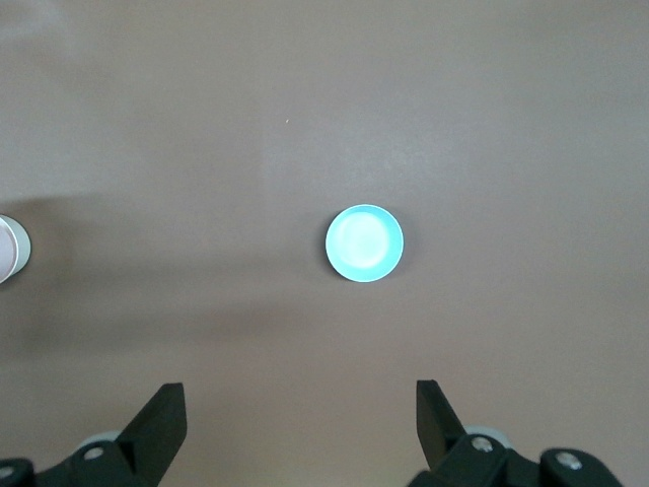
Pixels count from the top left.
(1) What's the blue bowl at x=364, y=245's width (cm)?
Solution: About 12.5 cm.
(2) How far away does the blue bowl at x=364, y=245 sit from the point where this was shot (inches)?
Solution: About 25.4 in.
